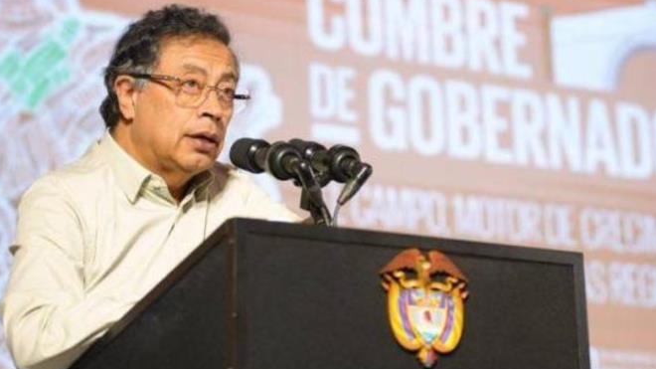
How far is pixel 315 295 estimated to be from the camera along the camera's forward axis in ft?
11.7

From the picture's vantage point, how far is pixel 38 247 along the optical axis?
4160mm

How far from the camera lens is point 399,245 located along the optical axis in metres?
3.71

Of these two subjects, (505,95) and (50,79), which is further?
(505,95)

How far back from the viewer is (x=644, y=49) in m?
9.49

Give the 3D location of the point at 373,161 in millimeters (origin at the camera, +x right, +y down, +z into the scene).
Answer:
(129, -65, 8402)

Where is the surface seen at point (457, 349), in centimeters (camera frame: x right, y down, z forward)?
(16, 21, 374)

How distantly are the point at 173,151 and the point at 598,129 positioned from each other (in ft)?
15.8

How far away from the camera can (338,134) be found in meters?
8.29

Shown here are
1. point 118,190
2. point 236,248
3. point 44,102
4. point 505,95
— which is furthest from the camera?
point 505,95

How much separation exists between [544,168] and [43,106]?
6.45 ft

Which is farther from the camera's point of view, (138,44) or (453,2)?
(453,2)

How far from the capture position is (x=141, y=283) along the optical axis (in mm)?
4374

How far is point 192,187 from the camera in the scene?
4.66 meters

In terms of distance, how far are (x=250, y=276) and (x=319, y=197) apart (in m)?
0.54

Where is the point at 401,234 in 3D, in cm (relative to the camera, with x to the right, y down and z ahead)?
(9, 6, 373)

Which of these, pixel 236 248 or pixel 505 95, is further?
pixel 505 95

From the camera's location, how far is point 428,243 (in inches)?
147

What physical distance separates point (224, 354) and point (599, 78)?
598cm

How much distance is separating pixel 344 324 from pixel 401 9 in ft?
16.8

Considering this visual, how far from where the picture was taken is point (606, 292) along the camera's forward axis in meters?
9.00

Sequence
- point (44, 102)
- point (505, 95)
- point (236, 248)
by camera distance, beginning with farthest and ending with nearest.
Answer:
point (505, 95)
point (44, 102)
point (236, 248)

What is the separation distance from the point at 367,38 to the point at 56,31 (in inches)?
46.9
